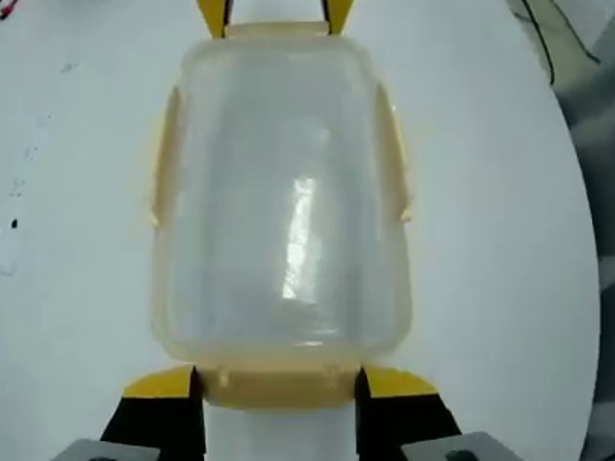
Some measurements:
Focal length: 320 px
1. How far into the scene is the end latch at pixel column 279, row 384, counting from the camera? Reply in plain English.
From the viewpoint of this photo, the end latch at pixel column 279, row 384 is 11.1 cm away.
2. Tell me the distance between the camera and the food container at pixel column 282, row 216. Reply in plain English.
The range from the camera to the food container at pixel column 282, row 216 is 19.3 cm.
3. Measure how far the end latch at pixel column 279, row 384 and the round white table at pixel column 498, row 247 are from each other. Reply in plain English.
From the end latch at pixel column 279, row 384 to the round white table at pixel column 498, row 247 it is 20.9 cm.
